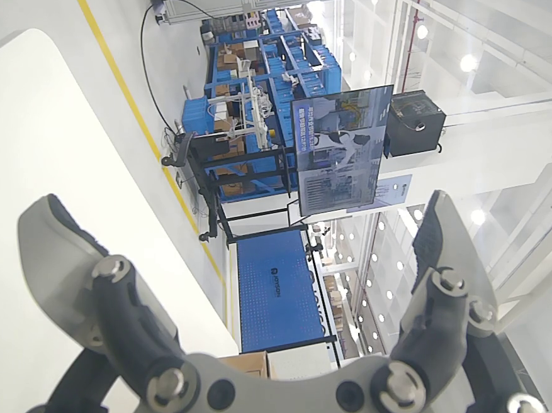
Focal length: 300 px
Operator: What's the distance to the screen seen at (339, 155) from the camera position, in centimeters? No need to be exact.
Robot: 285cm
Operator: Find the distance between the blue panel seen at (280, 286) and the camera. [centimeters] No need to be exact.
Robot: 374cm
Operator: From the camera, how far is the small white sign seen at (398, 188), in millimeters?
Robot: 3956mm
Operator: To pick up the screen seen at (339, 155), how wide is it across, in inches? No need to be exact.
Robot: 34in
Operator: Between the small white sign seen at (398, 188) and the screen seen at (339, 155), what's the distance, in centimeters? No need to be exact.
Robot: 151cm
